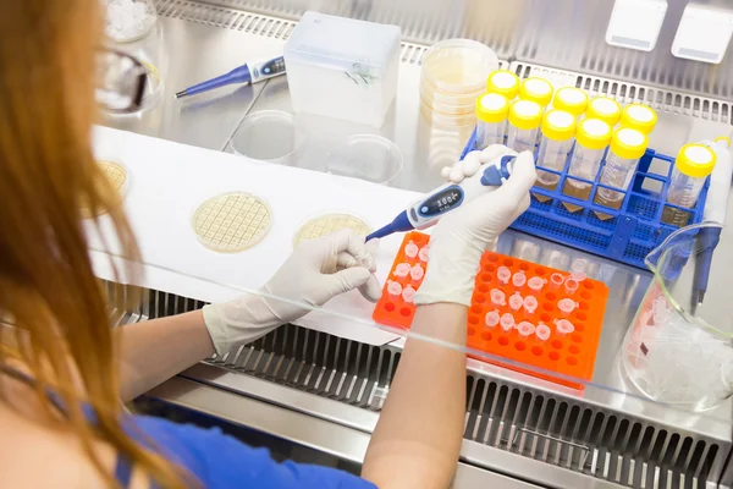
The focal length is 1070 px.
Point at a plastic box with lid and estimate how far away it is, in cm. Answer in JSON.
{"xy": [342, 67], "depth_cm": 120.4}
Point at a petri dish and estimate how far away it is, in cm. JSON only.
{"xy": [458, 65], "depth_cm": 126.3}
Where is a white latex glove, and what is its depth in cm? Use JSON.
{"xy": [296, 289], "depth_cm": 104.6}
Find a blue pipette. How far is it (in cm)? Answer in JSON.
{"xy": [448, 198], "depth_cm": 109.5}
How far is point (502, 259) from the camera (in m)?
1.11
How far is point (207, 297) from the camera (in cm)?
111.3
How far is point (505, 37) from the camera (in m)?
1.33
